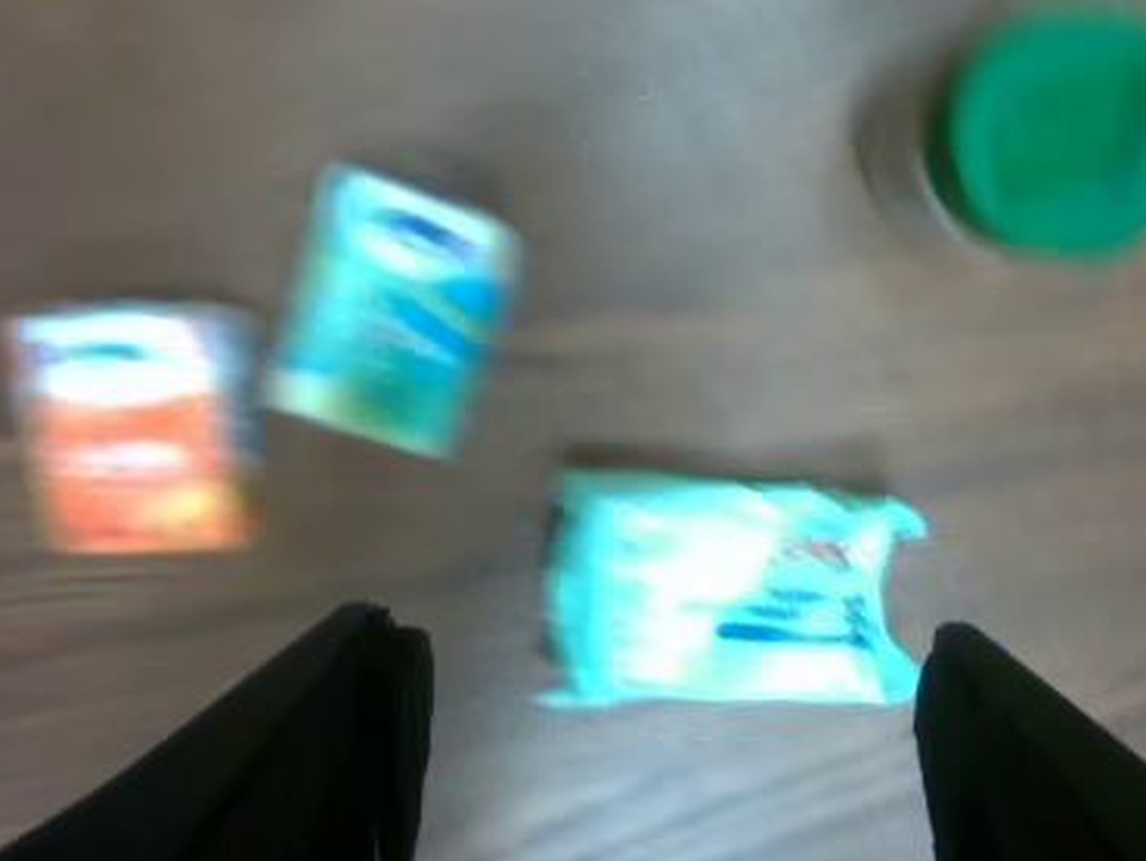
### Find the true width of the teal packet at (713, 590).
Roughly 7.2 centimeters

